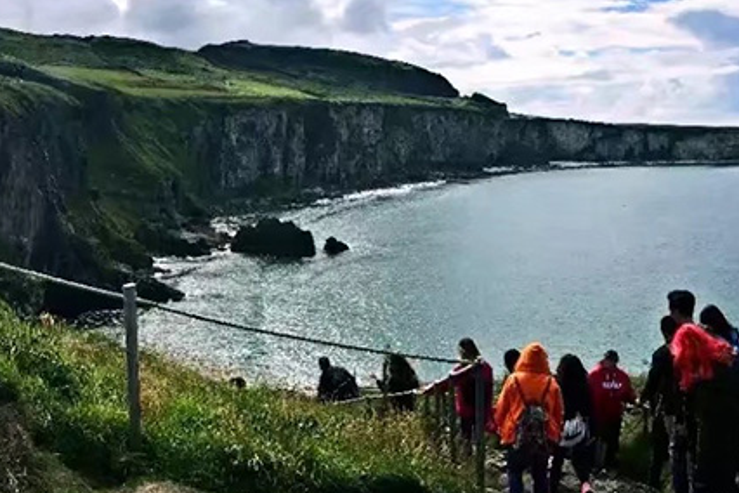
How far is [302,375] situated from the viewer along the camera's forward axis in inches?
1798

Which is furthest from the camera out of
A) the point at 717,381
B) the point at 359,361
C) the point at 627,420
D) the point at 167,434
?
the point at 359,361

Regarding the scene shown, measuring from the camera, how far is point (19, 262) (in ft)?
207

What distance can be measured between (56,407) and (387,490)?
10.6 ft

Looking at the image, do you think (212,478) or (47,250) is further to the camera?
(47,250)

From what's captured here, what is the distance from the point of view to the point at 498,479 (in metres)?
14.6

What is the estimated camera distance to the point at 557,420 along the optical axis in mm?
11531

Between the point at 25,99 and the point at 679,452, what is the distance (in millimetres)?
77609

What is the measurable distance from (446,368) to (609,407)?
31.1m

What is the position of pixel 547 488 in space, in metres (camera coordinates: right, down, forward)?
(1.98, 2.70, 11.70)

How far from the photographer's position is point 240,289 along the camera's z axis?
71.9m

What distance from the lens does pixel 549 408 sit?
453 inches

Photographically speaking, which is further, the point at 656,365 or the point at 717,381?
the point at 656,365

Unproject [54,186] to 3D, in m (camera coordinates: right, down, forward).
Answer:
(-21.50, -4.06, 76.97)

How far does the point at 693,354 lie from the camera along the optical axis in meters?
8.85

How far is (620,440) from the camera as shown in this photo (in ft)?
53.7

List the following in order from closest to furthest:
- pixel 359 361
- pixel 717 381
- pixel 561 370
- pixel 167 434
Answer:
1. pixel 717 381
2. pixel 167 434
3. pixel 561 370
4. pixel 359 361

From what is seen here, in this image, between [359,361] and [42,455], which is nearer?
[42,455]

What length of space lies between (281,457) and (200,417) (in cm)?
109

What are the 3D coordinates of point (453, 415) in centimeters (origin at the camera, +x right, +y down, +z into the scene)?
(101, 202, 1270)

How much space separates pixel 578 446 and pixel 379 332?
42.6 meters

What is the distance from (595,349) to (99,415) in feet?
128

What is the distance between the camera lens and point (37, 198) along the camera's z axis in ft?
235
